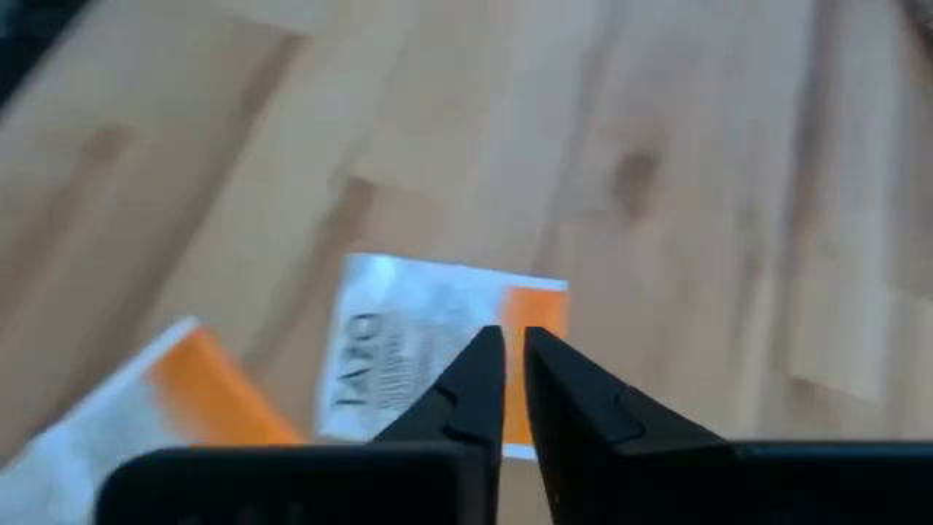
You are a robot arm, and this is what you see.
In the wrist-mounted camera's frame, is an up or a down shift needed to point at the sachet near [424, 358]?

down

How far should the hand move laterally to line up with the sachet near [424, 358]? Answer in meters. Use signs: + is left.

0.028

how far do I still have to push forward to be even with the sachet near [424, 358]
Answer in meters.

0.049

